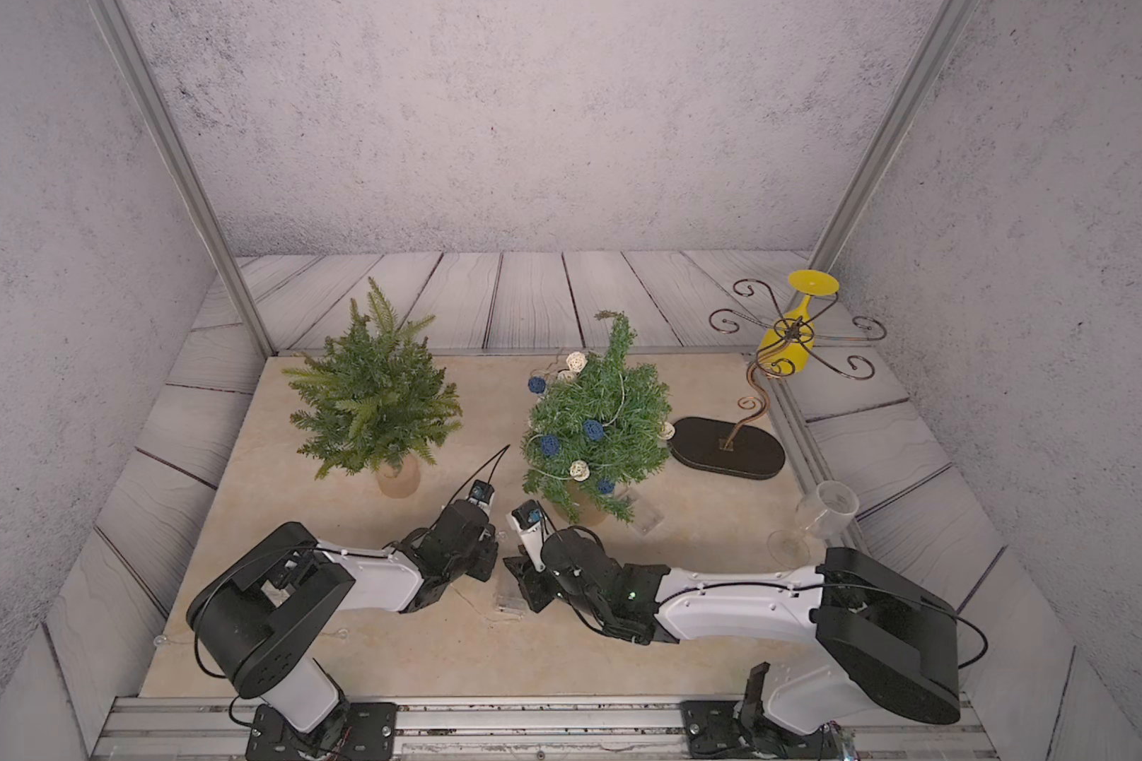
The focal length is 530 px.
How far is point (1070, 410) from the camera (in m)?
0.625
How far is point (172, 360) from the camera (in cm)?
91.6
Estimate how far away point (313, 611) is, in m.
0.459
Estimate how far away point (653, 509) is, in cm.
97.2
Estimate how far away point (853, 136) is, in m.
0.910
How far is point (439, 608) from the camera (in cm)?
86.8
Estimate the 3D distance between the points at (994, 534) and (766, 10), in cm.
80.1
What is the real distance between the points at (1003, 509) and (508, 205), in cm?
88.0
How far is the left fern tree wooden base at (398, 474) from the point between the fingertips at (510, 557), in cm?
26.6
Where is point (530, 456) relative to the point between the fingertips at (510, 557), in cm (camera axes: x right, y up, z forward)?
3.1, 15.8, -0.4
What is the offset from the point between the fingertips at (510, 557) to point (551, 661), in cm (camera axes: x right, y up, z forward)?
6.2, -15.1, -2.3
